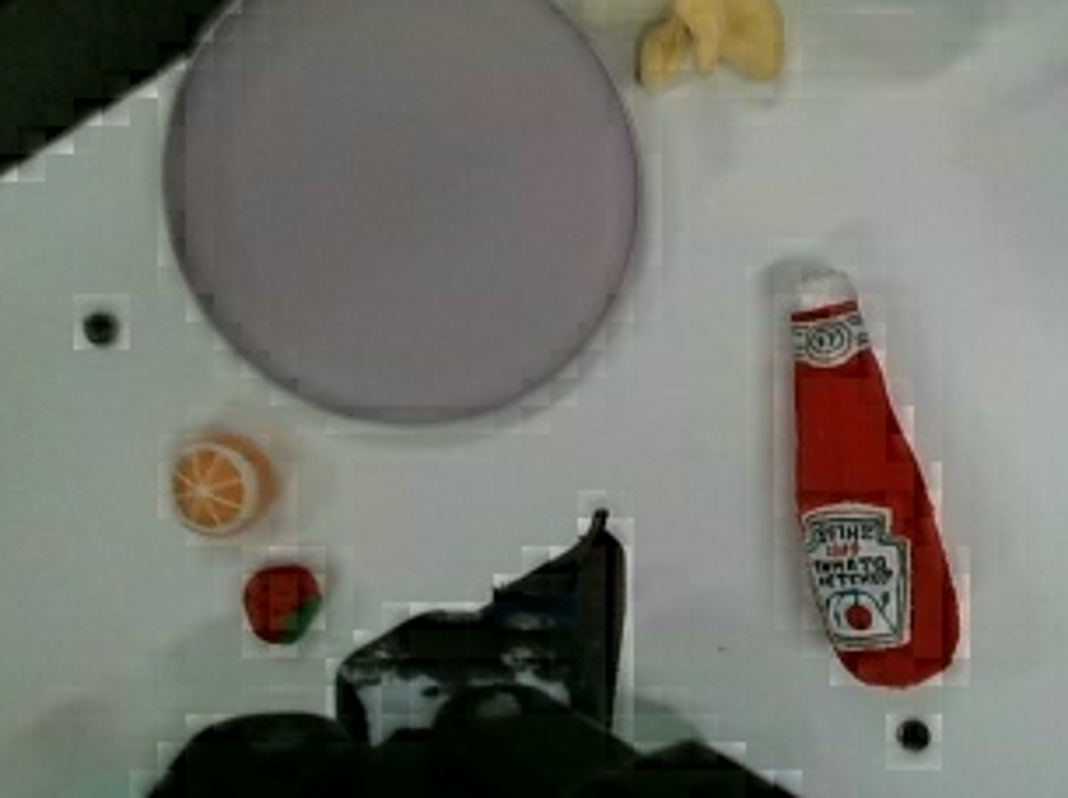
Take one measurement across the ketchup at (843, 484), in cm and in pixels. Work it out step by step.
Physical size ≈ 5.9 cm
Edge pixels: (799, 496), (914, 466)
Size in the image = √((914 − 799)² + (496 − 466)²) = 119 px
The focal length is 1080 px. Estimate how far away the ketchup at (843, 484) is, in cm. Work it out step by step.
Distance = focal length × physical size / size in the image = 1080 × 5.9 / 119 = 53.5 cm
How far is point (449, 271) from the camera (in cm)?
52.8
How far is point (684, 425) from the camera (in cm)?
57.2
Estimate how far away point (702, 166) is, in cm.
57.4
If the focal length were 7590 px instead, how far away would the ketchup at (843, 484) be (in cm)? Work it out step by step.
Distance = focal length × physical size / size in the image = 7590 × 5.9 / 119 = 376.3 cm
